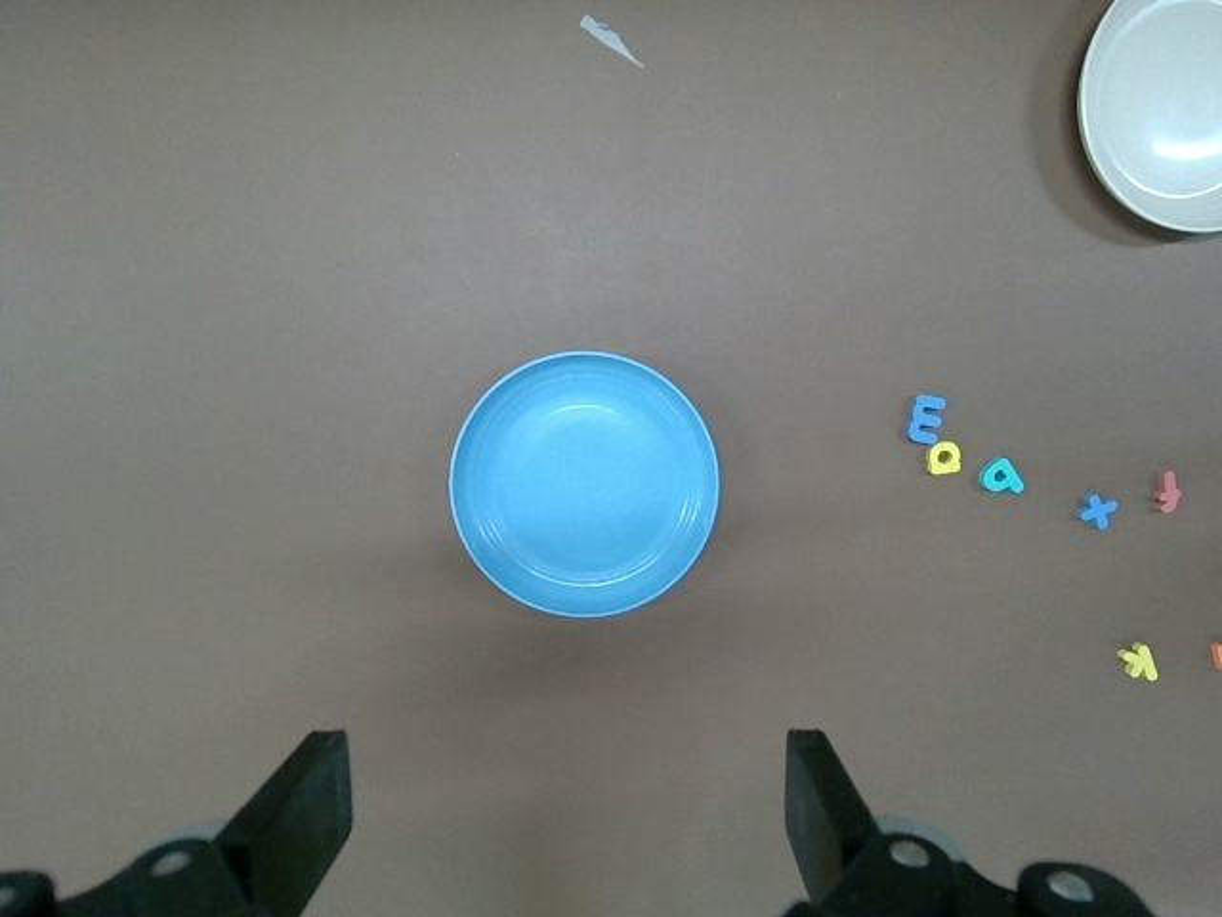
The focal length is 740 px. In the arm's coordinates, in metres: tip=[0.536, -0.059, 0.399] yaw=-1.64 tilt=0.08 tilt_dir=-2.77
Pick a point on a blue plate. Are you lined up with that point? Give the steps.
Blue plate: at (583, 469)
Going straight down, the gripper lands at: (585, 465)
Gap right in the picture ≈ -0.002 m
Gap up in the picture ≈ -0.002 m
Picture right, in the arm's axes = (cos(yaw), sin(yaw)) = (cos(-1.64), sin(-1.64)) = (-0.069, -0.998)
Picture up, in the arm's axes = (-sin(yaw), cos(yaw)) = (0.998, -0.069)
Move = gap right · picture right + gap up · picture up = -0.002 · (-0.069, -0.998) + (-0.002) · (0.998, -0.069) = (-0.002, 0.002) m
Target = tip + move = (0.536, -0.059) + (-0.002, 0.002) = (0.534, -0.057) m
Distance to move = √((-0.002)² + 0.002²) = 0.003 m
Lined up (within 0.02 m)? 0.003 < 0.02, so yes
